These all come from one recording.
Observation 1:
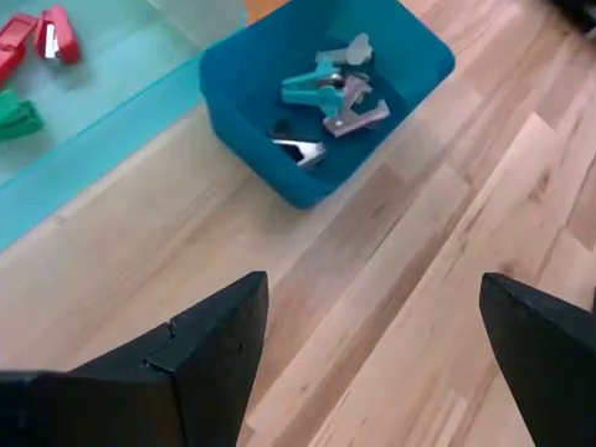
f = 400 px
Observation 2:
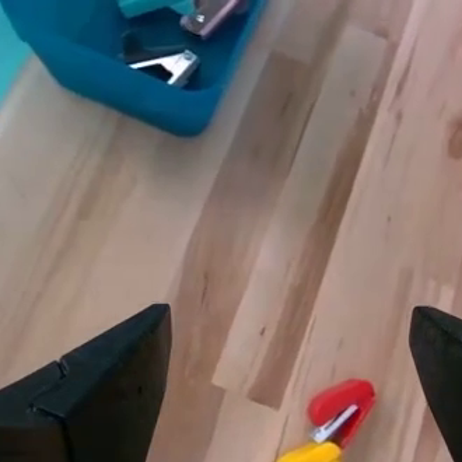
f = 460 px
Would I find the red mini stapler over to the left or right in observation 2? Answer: right
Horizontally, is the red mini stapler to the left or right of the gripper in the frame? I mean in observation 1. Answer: left
